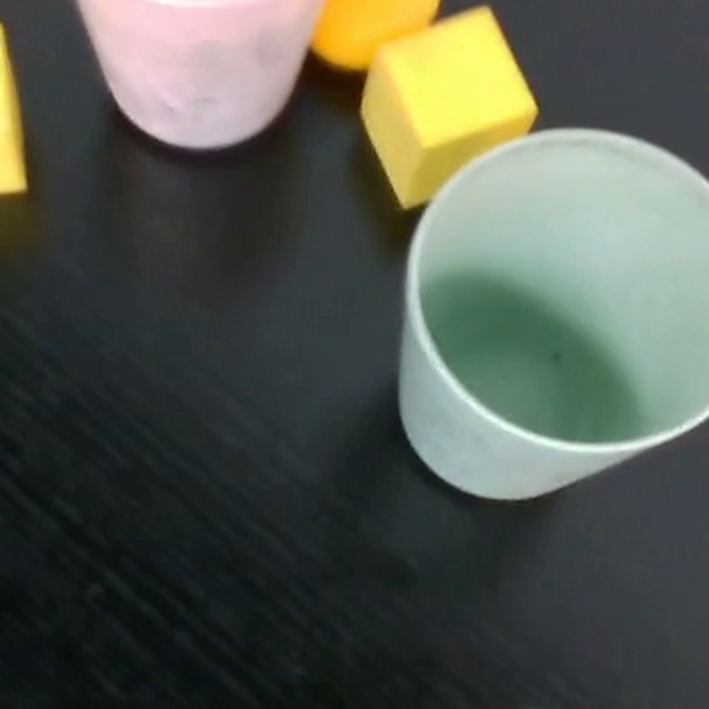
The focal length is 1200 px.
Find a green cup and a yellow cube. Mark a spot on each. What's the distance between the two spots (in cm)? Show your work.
Green cup: pixel (584, 292), depth ≈ 35.2 cm
Yellow cube: pixel (446, 92), depth ≈ 37.3 cm
Offset in the image plane ≈ 7.4 cm
Depth offset = 37.3 - 35.2 = 2.1 cm
Straight-line distance = √(offset in the image plane² + depth offset²) = √(7.4² + 2.1²) = 7.7 cm
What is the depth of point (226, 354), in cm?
37.5
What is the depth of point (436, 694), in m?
0.34
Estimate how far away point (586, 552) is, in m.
0.36
